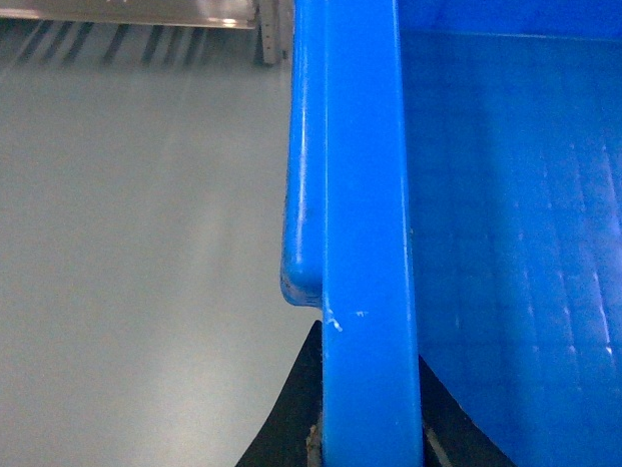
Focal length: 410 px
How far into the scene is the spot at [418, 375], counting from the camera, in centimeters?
Maybe 6.4 cm.
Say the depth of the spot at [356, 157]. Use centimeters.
The spot at [356, 157] sits about 7.2 cm away.
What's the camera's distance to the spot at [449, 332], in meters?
Around 0.233 m.
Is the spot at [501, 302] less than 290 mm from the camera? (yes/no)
yes
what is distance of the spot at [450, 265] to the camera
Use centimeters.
That's 23.9 cm.
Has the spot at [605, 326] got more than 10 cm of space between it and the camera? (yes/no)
yes
